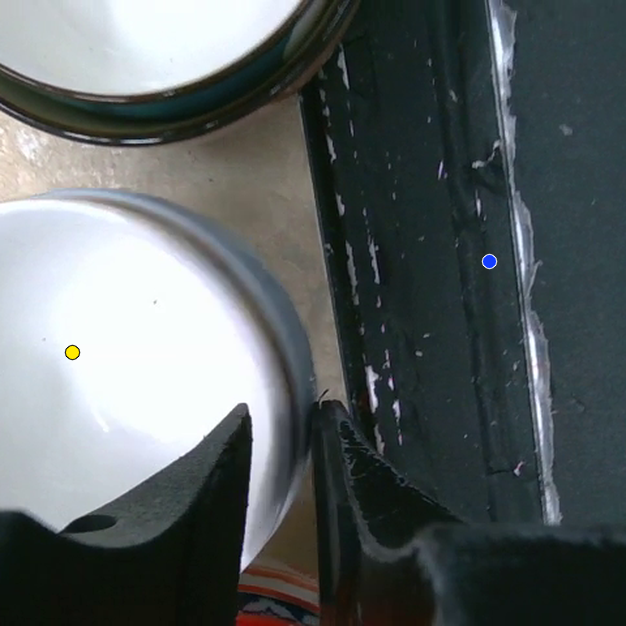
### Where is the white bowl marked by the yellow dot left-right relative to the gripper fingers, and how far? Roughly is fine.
7 cm left.

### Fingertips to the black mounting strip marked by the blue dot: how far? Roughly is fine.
10 cm.

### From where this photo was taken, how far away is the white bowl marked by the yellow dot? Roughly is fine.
17 cm.

